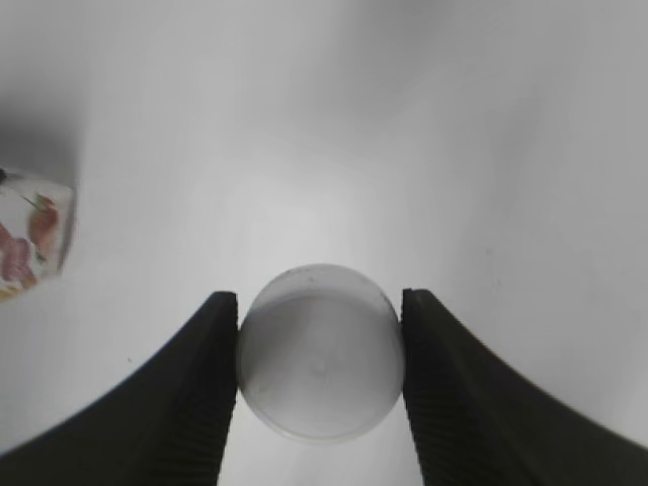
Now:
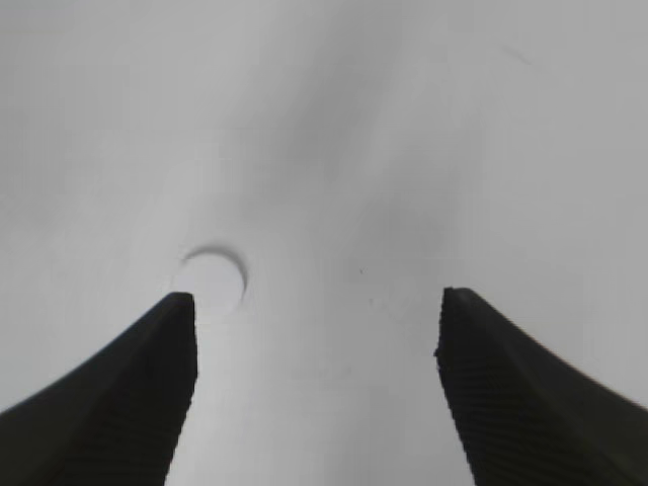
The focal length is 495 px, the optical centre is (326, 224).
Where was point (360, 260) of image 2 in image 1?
[488, 259]
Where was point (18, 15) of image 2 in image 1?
[108, 19]
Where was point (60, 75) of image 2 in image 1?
[161, 83]
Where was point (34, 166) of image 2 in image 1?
[151, 180]
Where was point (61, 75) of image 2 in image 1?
[162, 83]
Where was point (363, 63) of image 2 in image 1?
[498, 31]
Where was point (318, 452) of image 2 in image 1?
hidden
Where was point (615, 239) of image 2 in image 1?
out of view
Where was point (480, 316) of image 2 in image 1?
on the gripper
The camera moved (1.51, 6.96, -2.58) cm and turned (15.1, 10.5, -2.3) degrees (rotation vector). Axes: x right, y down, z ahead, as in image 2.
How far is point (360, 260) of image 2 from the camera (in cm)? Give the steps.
Same point in image 1: (488, 259)
Lens distortion: small
Corrected for the turn = (488, 259) rotated by (-15.1, -10.5, 2.3) degrees = (394, 397)
Disparity in y = 397 - 260 = 137 px
Pixels from centre = 397 - 224 = 173 px
Depth = (focal length * move down - pixels from centre * move ahead) / disparity = (495 * 6.96 - 173 * (-2.58)) / 137 = (3445.2 - (-446.34)) / 137 = 3891.54 / 137 = 28.4 cm
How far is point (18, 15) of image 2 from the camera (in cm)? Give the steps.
Same point in image 1: (108, 19)
Lens distortion: small
Corrected for the turn = (108, 19) rotated by (-15.1, -10.5, 2.3) degrees = (17, 137)
Disparity in y = 137 - 15 = 122 px
Pixels from centre = 137 - 224 = -87 px
Depth = (focal length * move down - pixels from centre * move ahead) / disparity = (495 * 6.96 - (-87) * (-2.58)) / 122 = (3445.2 - 224.46) / 122 = 3220.74 / 122 = 26.4 cm
